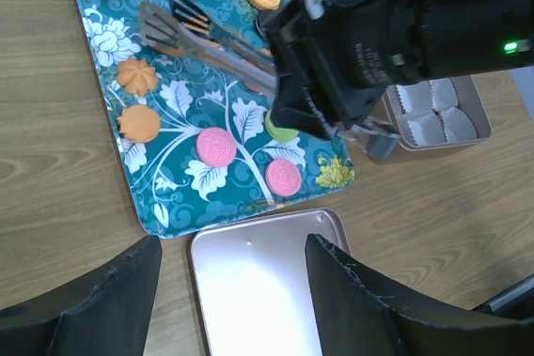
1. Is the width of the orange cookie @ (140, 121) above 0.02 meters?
Yes.
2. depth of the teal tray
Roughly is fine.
About 0.37 meters.
